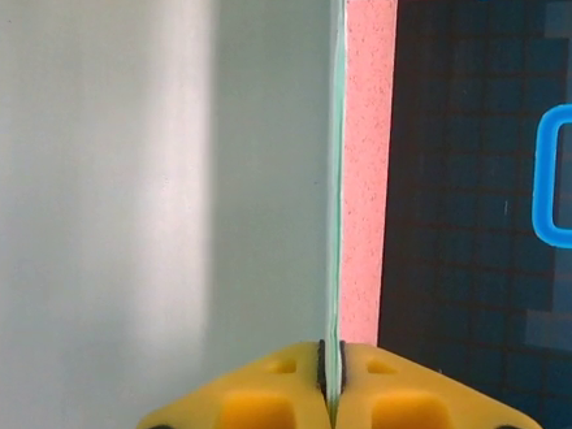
- What is the distance between the pale box panel located at [116, 124] and pixel [451, 299], measured point to point? Answer in centimeters. Use a full sentence.
- The pale box panel located at [116, 124] and pixel [451, 299] sit about 43.7cm from each other.
- Any idea how far pixel [390, 50] is from pixel [411, 258]? Answer in centimeters. Tell me briefly.
- Measured point to point, pixel [390, 50] and pixel [411, 258] are 21.0cm apart.
- Can you see whether pixel [268, 410] or the pale box panel located at [116, 124] is farther from the camera? Use a full sentence.
- Of pixel [268, 410] and the pale box panel located at [116, 124], the one sitting further away is the pale box panel located at [116, 124].
